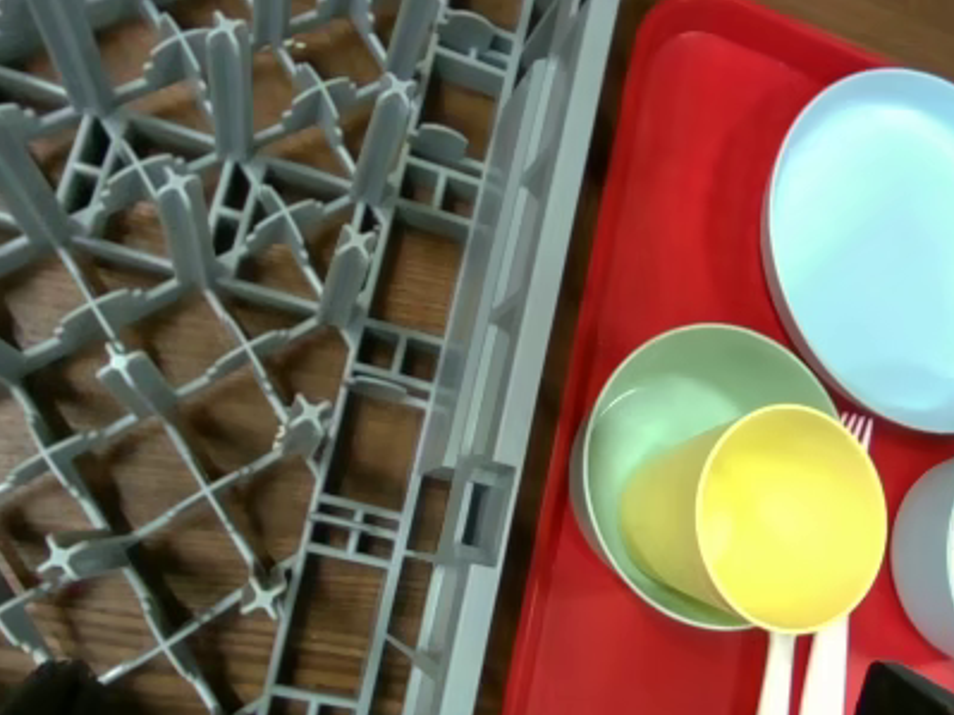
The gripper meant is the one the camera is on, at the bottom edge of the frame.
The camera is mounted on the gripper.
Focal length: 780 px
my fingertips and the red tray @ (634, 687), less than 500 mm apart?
yes
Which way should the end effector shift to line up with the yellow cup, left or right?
right
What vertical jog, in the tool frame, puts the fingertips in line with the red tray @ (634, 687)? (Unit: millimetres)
174 mm down
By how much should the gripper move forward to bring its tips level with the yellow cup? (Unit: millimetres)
203 mm
